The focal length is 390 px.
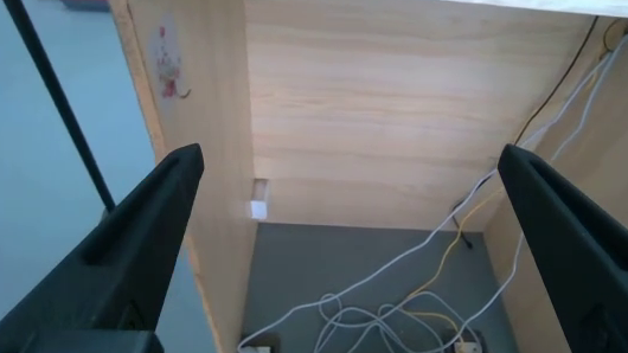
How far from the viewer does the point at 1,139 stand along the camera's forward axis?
1.475m

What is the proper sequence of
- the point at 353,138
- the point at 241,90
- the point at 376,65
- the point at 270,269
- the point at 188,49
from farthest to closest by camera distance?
the point at 270,269 > the point at 353,138 > the point at 376,65 > the point at 241,90 > the point at 188,49

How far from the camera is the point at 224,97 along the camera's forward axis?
2.067ft

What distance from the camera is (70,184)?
137.0cm

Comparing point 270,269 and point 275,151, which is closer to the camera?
point 275,151

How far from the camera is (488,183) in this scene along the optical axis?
114.6cm

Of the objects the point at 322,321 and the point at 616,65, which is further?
the point at 322,321

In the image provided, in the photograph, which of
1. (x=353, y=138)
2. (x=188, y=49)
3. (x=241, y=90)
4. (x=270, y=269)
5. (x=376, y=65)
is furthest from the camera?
(x=270, y=269)

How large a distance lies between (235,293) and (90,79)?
4.479 feet

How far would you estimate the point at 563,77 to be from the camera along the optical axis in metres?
0.887

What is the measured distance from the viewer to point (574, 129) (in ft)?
2.996

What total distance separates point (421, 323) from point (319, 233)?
1.296 ft

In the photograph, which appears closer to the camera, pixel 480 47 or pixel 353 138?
pixel 480 47

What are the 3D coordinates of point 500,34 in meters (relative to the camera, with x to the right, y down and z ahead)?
(0.392, -0.297, 0.826)

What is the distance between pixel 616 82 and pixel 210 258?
866mm

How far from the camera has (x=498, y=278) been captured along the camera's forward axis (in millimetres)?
1203

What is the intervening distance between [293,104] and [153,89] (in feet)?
2.084

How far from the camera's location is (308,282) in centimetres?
116.3

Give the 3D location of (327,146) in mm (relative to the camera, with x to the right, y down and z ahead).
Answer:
(36, -78, 1051)

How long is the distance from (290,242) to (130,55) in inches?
38.65

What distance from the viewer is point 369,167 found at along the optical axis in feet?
3.635

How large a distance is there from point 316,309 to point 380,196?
37.4 cm

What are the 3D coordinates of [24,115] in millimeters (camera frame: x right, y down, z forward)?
(-1098, -232, 1548)
